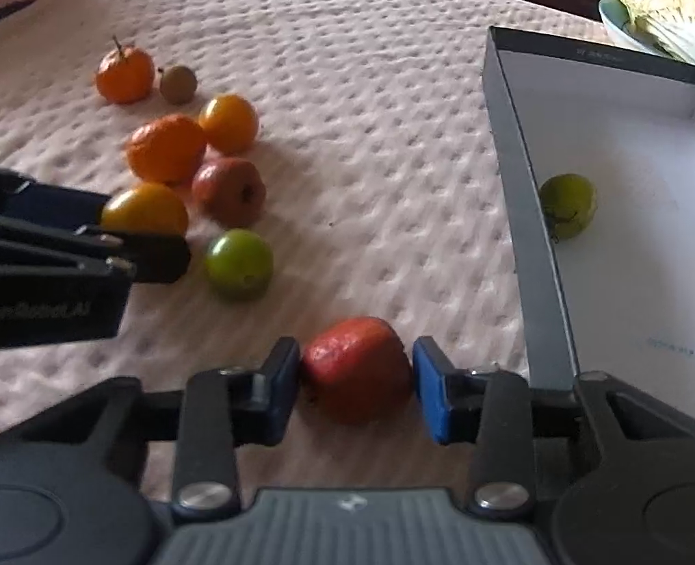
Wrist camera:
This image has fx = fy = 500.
Depth estimate for pixel (512, 390), please. Give it in meters.
Answer:
0.089 metres
between pixel (38, 169) and pixel (221, 178) which is further from camera
Answer:
Pixel (38, 169)
From the camera's point of view, which is nearer: pixel (412, 68) or pixel (135, 285)?
Answer:
Pixel (135, 285)
At what distance from the camera does pixel (203, 386) appear in meters?
Answer:
0.090 metres
Quick sanity check: pixel (496, 253) more than 0.1 metres out from the camera? Write 1 for yes and 0 for no.
Answer:
1
Straight-line distance, pixel (496, 253) to pixel (221, 178) in meters?
Answer:
0.123 metres
Could you work out the distance between pixel (412, 68) and pixel (203, 386) in meters?
Answer:
0.294 metres
